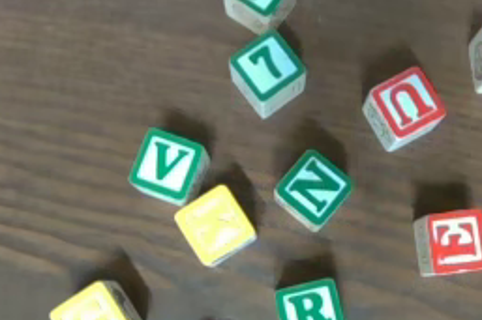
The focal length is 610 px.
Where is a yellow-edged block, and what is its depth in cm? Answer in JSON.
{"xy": [212, 223], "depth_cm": 30.0}
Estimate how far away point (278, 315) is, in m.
0.325
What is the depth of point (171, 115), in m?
0.338
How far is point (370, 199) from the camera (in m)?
0.335
